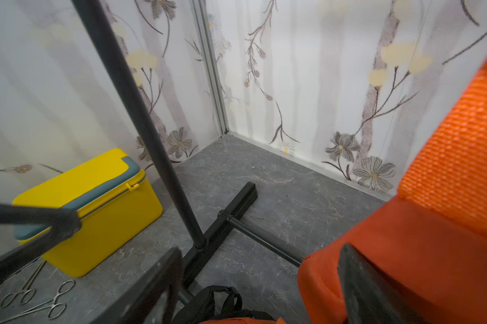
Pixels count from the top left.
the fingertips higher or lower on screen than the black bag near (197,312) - Higher
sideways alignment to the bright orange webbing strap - Right: 3 inches
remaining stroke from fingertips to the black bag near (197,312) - 4 inches
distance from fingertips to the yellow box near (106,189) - 17 inches
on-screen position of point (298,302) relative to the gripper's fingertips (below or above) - Below
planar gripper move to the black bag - Left: 4 inches, then down: 10 inches
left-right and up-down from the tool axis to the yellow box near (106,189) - Left: 13 inches, then down: 6 inches
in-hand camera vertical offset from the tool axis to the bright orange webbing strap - Up: 2 inches
